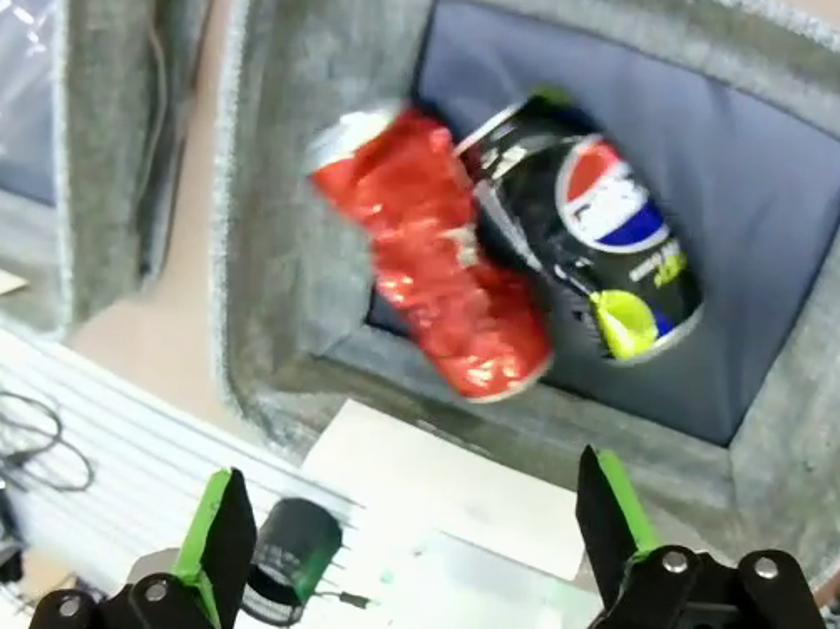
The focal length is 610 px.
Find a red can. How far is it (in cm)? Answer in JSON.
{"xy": [387, 168], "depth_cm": 21.1}
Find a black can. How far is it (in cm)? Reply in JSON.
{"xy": [566, 201], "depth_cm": 22.2}
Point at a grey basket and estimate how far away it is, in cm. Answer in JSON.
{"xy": [332, 4], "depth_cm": 21.0}
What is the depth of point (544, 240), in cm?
22.9
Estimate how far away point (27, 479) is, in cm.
71.2
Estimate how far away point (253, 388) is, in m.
0.273
